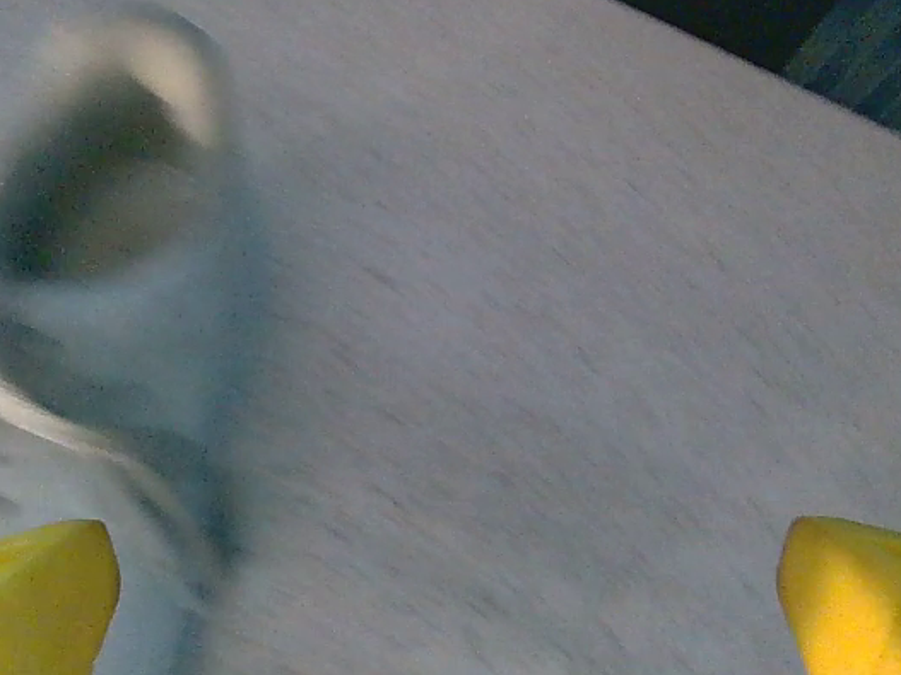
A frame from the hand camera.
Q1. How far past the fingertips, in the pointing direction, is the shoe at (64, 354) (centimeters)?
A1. roughly 7 centimeters

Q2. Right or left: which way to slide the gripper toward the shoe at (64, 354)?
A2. left

